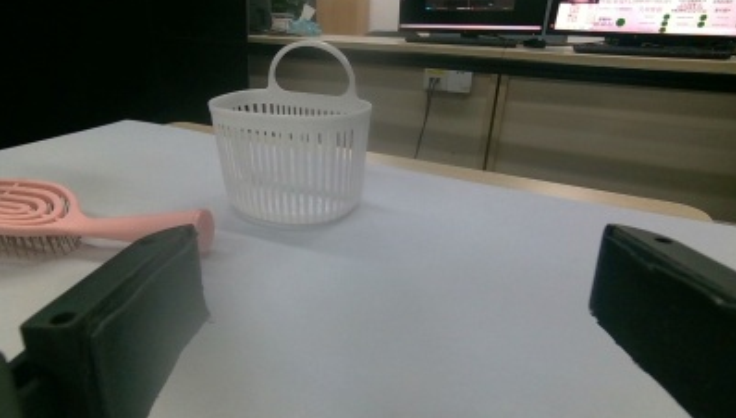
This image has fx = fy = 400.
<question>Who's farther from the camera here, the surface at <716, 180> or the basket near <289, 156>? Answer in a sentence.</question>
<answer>The more distant is the surface at <716, 180>.</answer>
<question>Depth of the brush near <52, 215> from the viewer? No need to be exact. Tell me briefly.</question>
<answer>Estimated at 28 cm.</answer>
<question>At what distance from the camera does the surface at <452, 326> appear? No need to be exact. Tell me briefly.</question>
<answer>Somewhere near 23 cm.</answer>
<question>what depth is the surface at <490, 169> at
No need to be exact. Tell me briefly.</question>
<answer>Looks like 154 cm.</answer>
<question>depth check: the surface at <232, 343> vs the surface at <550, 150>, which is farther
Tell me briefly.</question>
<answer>The surface at <550, 150>.</answer>
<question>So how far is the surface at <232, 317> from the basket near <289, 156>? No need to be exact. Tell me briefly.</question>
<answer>Around 13 cm.</answer>
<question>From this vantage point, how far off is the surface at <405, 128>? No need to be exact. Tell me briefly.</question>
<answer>159 cm.</answer>
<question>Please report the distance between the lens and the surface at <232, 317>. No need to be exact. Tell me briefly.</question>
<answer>About 23 cm from the camera.</answer>
